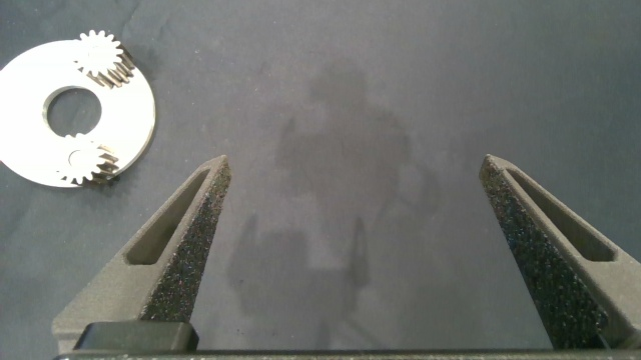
The range from the camera to the spot at (556,294) is 8.3cm.
The range from the camera to the spot at (502,19) is 37.9cm.
From the viewpoint, the spot at (99,40) is farther than the spot at (574,338) by approximately 20.8cm.
The camera is separated from the spot at (122,333) by 6.3cm.
The spot at (377,336) is at a depth of 31.1cm.
The spot at (401,15) sits 36.2cm from the camera.
